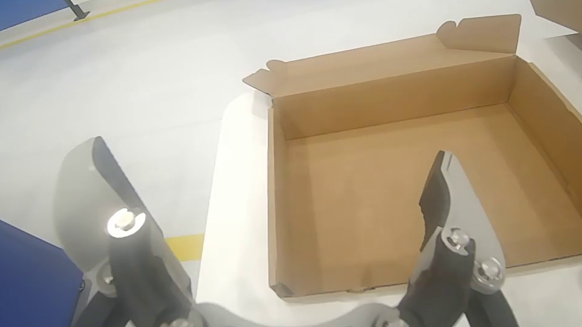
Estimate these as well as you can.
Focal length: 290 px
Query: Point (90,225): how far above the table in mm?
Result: about 251 millimetres
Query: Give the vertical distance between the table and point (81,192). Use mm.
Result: about 256 millimetres
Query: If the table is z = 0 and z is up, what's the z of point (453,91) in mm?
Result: about 30 millimetres
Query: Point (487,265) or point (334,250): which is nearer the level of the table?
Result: point (334,250)
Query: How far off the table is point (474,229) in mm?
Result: about 222 millimetres
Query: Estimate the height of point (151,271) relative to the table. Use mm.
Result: about 245 millimetres
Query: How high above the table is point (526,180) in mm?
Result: about 0 millimetres
